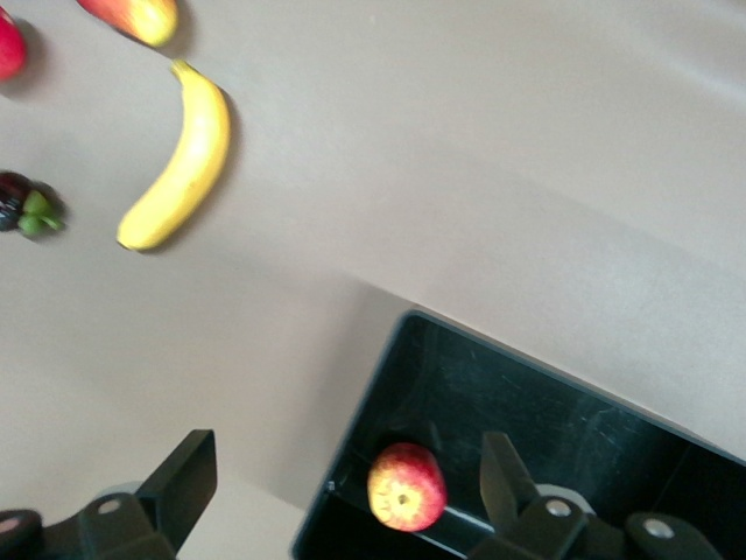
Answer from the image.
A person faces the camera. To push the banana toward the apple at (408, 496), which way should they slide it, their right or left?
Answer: left
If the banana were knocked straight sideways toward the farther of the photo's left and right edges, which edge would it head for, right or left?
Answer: right
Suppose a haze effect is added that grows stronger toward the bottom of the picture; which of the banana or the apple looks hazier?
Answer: the apple
